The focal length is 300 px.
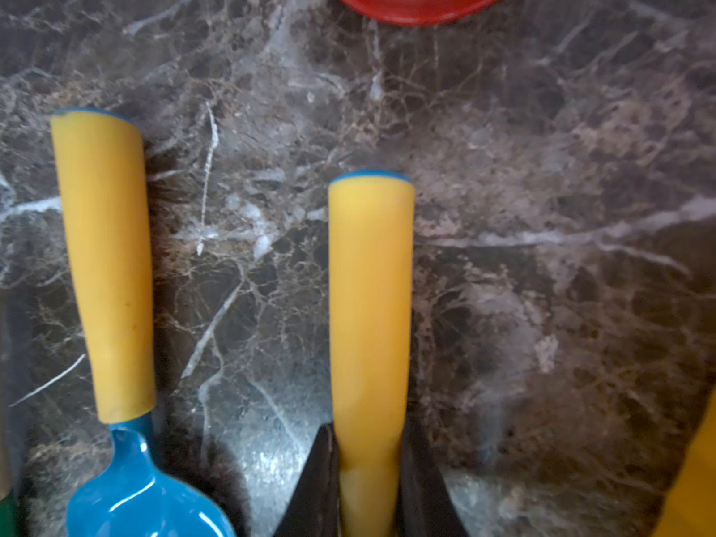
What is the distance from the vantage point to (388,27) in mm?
103

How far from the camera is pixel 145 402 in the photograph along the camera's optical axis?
0.110 meters

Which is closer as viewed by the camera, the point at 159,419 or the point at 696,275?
the point at 696,275

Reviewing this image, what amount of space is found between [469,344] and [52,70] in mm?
200

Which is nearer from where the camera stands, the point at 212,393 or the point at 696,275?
the point at 696,275

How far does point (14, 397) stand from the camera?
13.7 centimetres

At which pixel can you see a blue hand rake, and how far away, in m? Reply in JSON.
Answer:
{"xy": [369, 302], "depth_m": 0.073}

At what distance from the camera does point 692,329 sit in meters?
0.090

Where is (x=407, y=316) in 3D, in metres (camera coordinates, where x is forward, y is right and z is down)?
(0.079, 0.013, 0.012)

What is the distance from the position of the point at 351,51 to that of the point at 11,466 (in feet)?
0.742

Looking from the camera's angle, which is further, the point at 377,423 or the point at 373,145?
the point at 373,145

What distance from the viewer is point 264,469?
0.116 m

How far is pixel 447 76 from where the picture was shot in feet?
0.329

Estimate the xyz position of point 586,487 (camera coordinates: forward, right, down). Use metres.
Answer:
(0.096, 0.073, 0.065)

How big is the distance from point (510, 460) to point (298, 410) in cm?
7.5

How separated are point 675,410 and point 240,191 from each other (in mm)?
158

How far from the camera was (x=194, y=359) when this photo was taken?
0.393 feet

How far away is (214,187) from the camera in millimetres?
116
